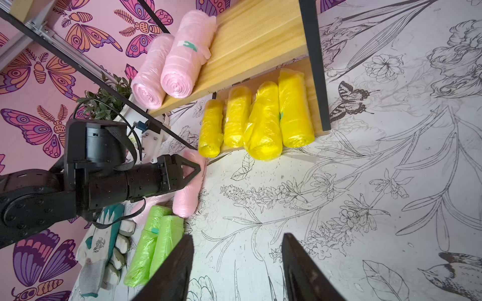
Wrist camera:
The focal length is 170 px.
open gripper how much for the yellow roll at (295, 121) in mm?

48 millimeters

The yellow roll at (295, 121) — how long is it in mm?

150 millimeters

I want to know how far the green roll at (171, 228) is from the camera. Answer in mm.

339 millimeters

